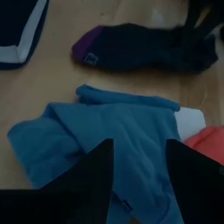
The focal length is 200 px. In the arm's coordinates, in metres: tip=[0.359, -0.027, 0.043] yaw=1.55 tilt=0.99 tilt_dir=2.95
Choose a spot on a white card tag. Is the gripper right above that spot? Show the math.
White card tag: pixel (190, 120)
Where the gripper would land: (133, 159)
Offset right in the picture ≈ 0.062 m
Offset up in the picture ≈ 0.053 m
Picture right, in the arm's axes = (cos(yaw), sin(yaw)) = (cos(1.55), sin(1.55)) = (0.021, 1.000)
Picture up, in the arm's axes = (-sin(yaw), cos(yaw)) = (-1.000, 0.021)
Move = offset right × picture right + offset up × picture up = 0.062 × (0.021, 1.000) + 0.053 × (-1.000, 0.021) = (-0.052, 0.063) m
New position = tip + move = (0.359, -0.027) + (-0.052, 0.063) = (0.307, 0.036) m
Length of the move = √((-0.052)² + 0.063²) = 0.082 m
Lined up (within 0.02 m)? 0.082 ≥ 0.02, so no
